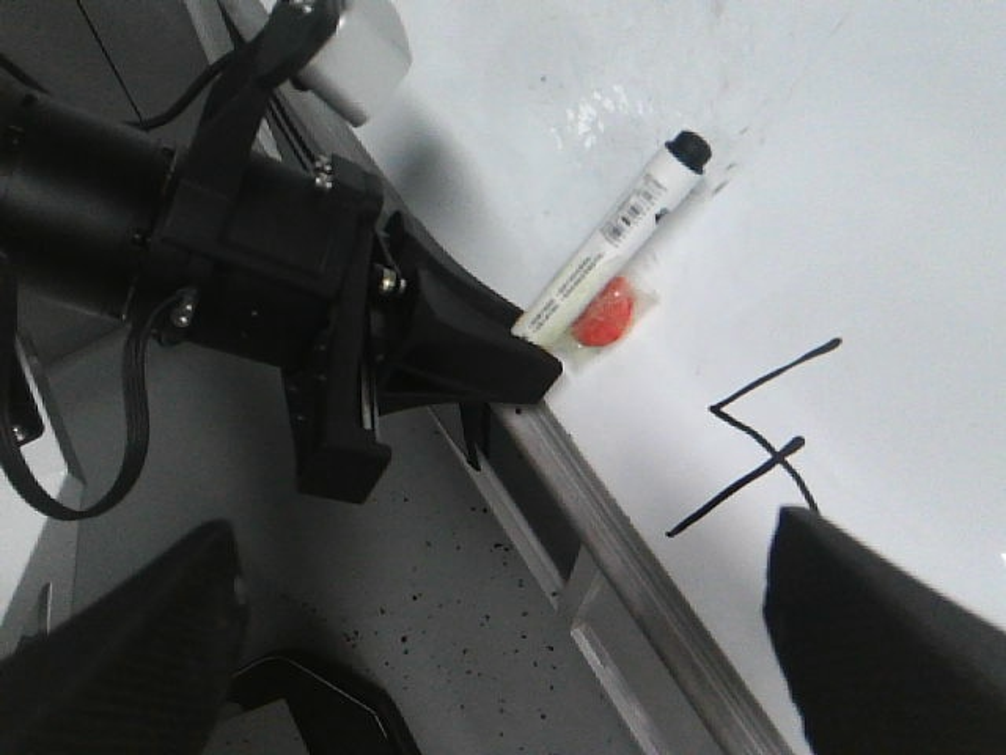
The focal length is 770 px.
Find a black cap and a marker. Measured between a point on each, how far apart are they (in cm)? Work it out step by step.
Black cap: at (689, 148), depth ≈ 25.0 cm
Marker: at (671, 173), depth ≈ 25.3 cm
Gap across the image ≈ 0.9 cm
Depth gap = 25.3 - 25.0 = 0.3 cm
Distance = √(gap across the image² + depth gap²) = √(0.9² + 0.3²) = 0.9 cm
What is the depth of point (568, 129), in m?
0.298
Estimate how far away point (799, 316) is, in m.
0.244
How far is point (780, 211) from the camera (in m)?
0.249
